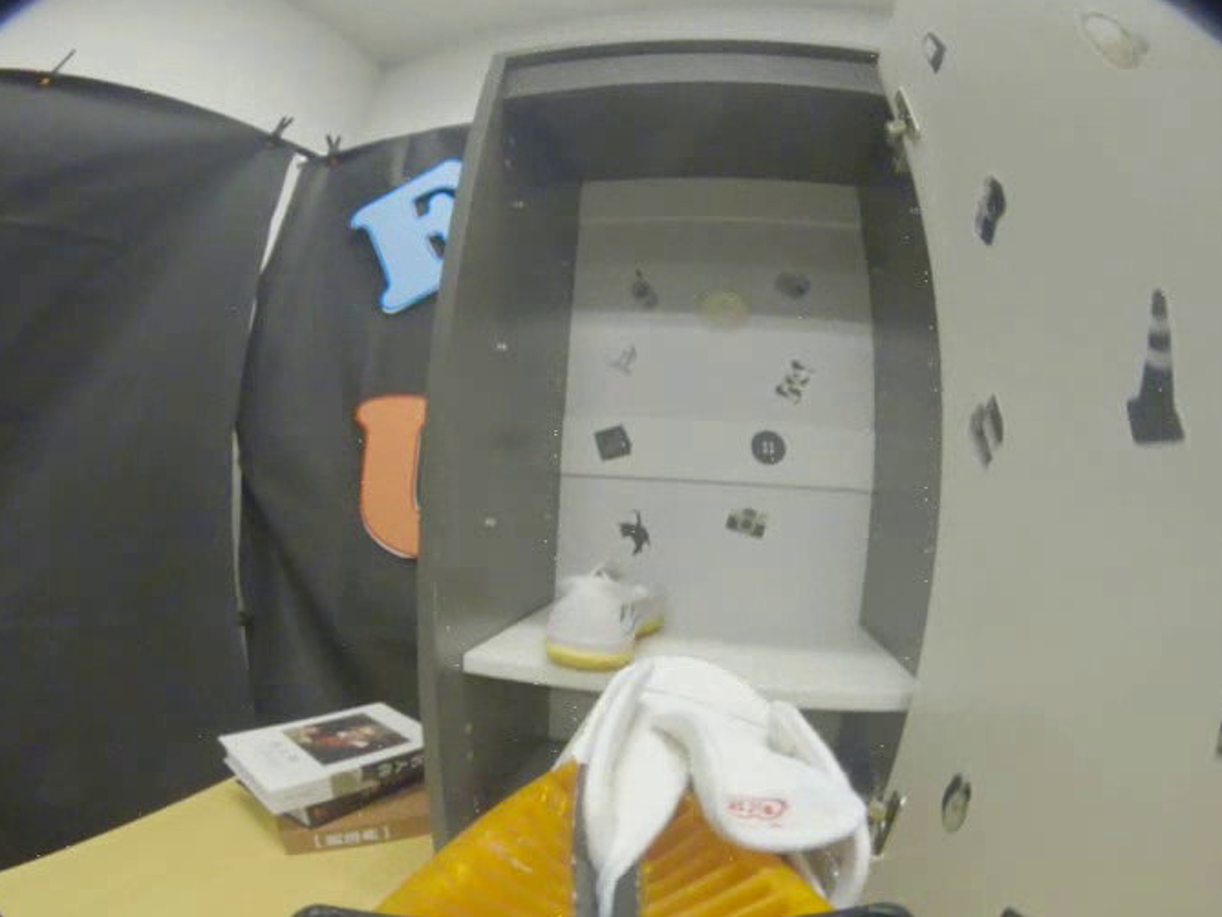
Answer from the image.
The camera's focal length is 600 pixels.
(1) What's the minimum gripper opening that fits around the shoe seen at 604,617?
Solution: Close to 6.6 cm.
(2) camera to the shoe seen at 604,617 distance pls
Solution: Approximately 40.5 cm.
